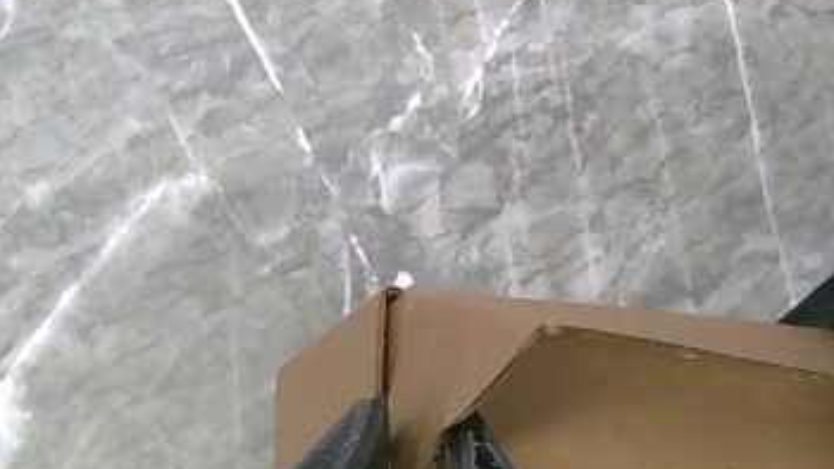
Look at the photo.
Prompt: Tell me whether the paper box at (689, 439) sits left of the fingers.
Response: No

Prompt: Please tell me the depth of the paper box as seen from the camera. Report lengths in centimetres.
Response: 17.8 cm

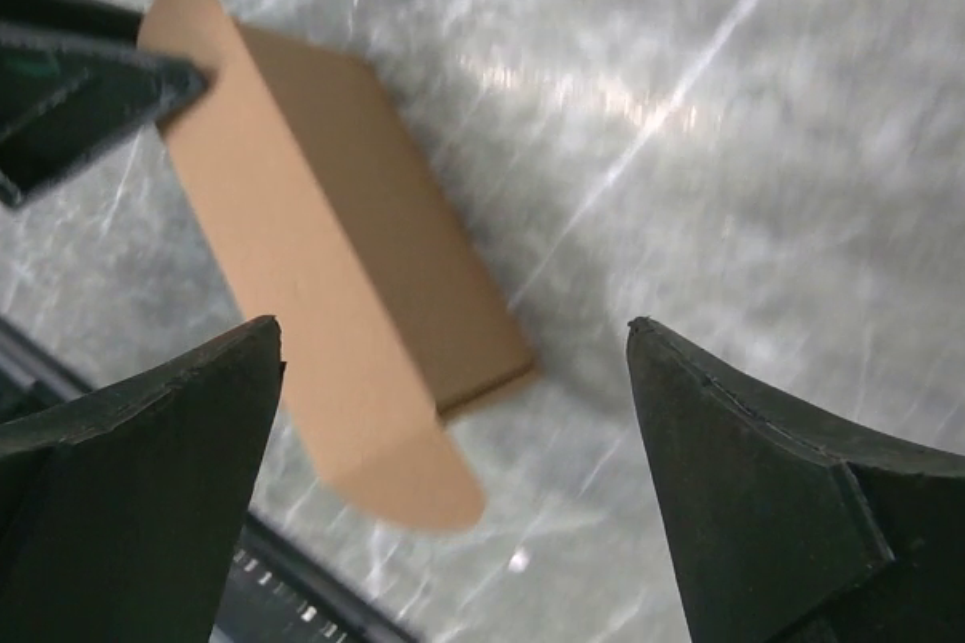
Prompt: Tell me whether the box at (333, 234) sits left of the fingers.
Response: Yes

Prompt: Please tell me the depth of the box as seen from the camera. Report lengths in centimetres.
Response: 21.9 cm

